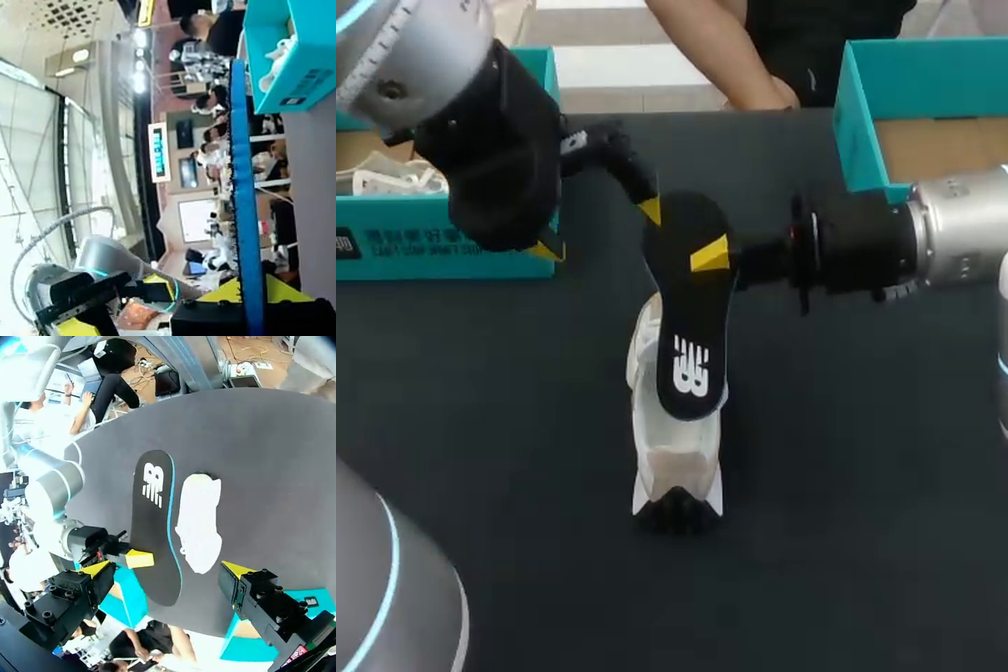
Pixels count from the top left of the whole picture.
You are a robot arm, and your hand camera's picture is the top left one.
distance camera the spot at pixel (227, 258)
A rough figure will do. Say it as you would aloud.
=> two hundred seventy-five centimetres
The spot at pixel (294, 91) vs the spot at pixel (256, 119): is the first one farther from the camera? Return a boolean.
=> false
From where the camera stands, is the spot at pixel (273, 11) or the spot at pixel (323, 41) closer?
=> the spot at pixel (323, 41)
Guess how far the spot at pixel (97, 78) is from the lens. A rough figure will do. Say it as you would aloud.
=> six hundred twenty-nine centimetres
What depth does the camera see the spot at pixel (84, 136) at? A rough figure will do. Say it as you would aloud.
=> six hundred fifty-nine centimetres
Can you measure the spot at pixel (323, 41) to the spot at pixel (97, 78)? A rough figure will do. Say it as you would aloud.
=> six hundred seventy-nine centimetres
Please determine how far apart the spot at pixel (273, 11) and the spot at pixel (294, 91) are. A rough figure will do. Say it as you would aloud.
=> thirty centimetres
